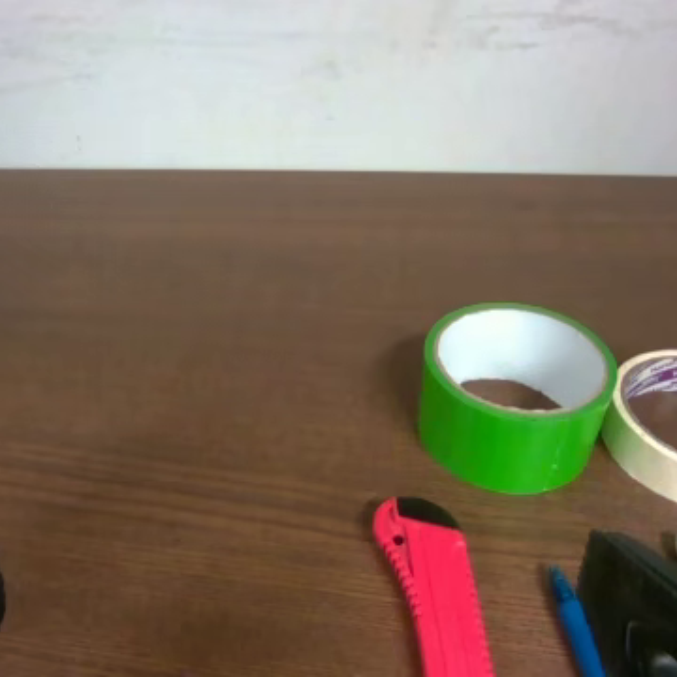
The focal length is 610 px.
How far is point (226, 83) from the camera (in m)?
0.578
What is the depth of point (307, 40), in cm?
54.3
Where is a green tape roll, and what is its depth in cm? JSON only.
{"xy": [516, 450], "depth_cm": 27.3}
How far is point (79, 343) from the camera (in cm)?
40.6
